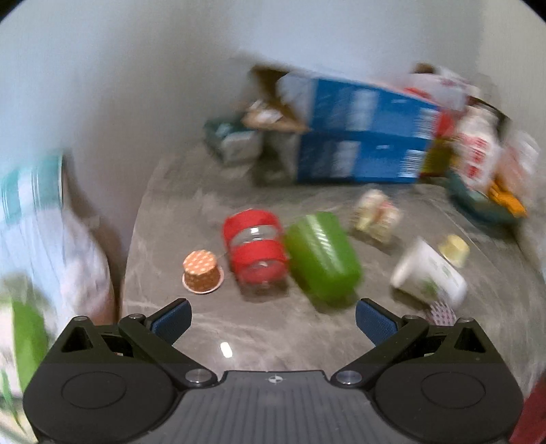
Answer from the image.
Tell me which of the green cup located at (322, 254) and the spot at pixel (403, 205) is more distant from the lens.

the spot at pixel (403, 205)

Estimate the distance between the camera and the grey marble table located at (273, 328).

roughly 10.0 inches

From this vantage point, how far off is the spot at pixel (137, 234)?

roughly 13.5 inches

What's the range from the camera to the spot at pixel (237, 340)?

roughly 9.4 inches

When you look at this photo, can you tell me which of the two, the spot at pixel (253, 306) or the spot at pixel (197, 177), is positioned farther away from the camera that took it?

the spot at pixel (197, 177)

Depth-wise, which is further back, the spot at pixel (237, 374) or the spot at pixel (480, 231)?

the spot at pixel (480, 231)

